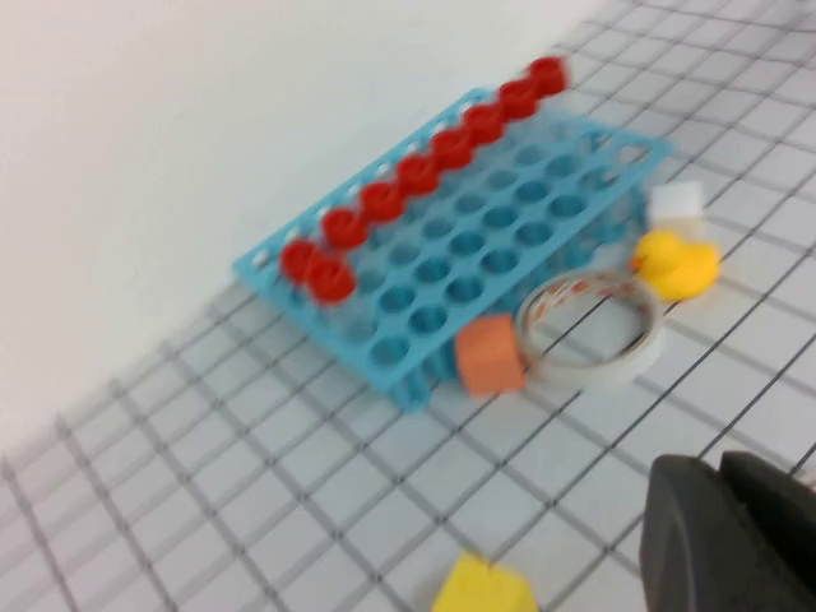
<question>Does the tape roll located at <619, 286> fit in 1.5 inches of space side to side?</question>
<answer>no</answer>
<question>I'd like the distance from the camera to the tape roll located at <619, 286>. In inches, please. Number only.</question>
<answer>20.1</answer>
